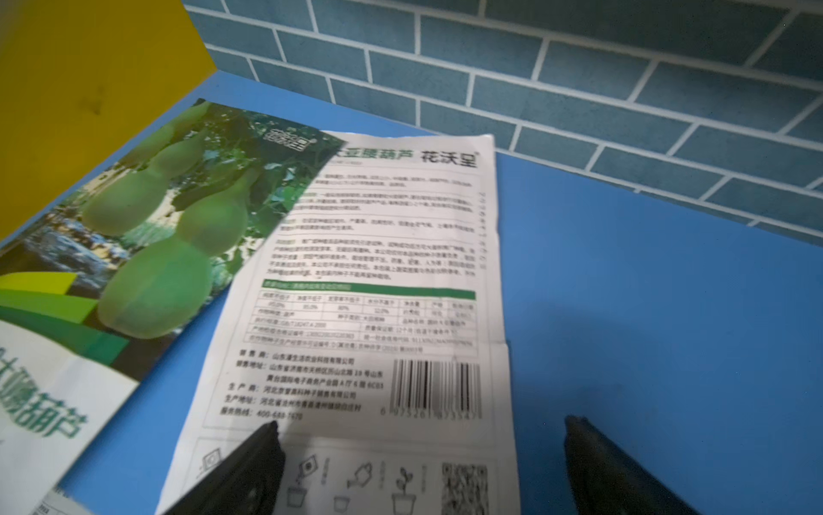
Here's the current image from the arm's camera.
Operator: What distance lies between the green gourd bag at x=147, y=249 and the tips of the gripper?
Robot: Around 5.4 inches.
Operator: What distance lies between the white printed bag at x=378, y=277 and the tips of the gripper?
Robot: Around 2.3 inches.
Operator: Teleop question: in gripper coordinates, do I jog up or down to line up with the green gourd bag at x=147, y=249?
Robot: Up.
